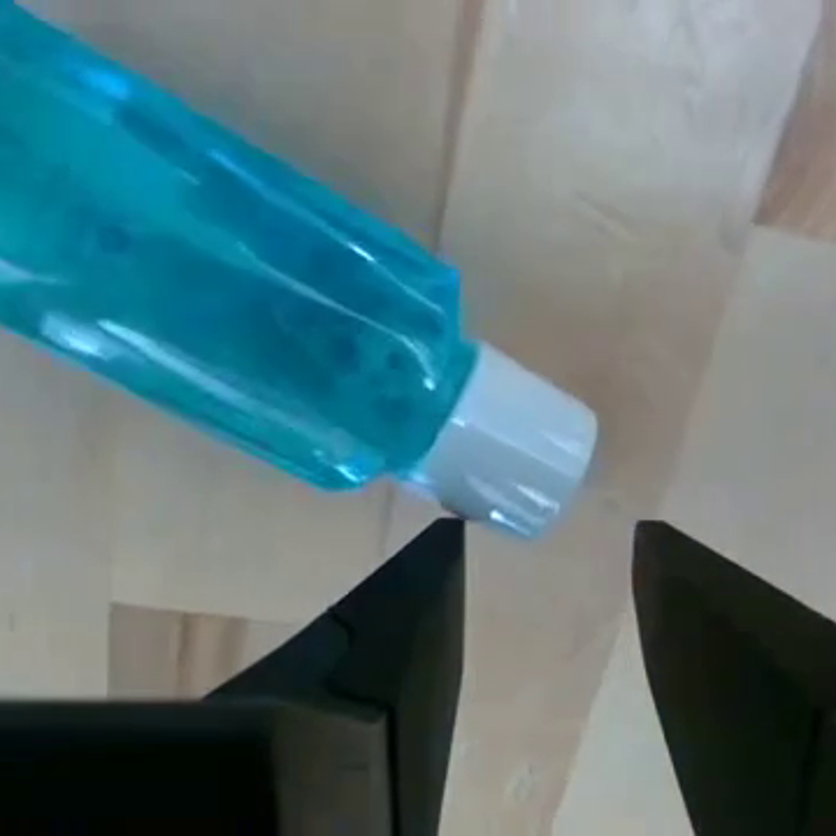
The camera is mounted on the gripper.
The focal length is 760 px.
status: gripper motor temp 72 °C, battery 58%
(1) Estimate the distance from the camera to the white cap at pixel (514, 453). Report lengths in cm. No need to be exact.
Solution: 10 cm
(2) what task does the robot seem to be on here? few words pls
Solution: reaching to pick up a bottle
(3) Would a 4 cm slot accommodate the white cap at pixel (514, 453) widthwise? Yes or no?
Solution: yes
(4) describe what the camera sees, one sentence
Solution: A clear bottle of blue-green liquid with a white cap lies on a light wood surface, with two dark gripper fingers open near the cap.
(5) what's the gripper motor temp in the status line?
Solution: 72 °C
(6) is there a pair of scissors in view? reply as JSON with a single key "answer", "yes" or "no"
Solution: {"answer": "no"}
